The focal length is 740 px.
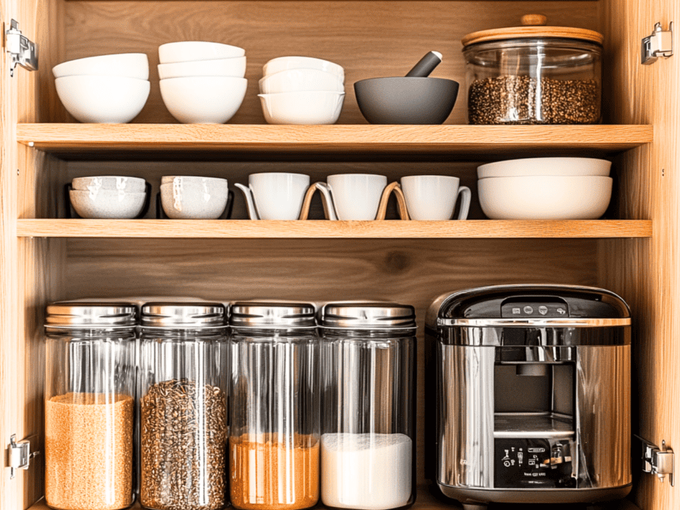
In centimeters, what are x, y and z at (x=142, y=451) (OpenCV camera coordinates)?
(-32, 32, 121)

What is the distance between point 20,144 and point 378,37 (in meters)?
0.71

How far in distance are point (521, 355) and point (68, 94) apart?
2.82 ft

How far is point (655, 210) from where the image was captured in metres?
1.18

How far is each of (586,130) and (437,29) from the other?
45 cm

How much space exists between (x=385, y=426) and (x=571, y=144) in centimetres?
55

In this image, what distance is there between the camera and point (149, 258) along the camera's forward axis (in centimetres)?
149

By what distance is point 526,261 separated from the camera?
4.89ft

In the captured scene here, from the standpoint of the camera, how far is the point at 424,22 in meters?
1.49

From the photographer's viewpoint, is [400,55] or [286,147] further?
[400,55]

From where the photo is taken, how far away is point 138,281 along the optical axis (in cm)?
148

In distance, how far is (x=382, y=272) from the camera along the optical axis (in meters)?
1.49

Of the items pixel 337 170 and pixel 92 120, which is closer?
pixel 92 120

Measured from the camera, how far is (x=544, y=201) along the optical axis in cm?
122

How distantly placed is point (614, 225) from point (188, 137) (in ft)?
2.29

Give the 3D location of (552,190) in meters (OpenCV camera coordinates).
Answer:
(0.35, -0.11, 1.22)

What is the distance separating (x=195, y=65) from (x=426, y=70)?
15.5 inches

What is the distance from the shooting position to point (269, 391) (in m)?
1.22

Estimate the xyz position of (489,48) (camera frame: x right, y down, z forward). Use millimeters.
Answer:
(258, -356, 1269)

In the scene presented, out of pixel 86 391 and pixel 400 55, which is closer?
pixel 86 391

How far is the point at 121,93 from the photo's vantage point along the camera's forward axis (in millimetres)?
1233
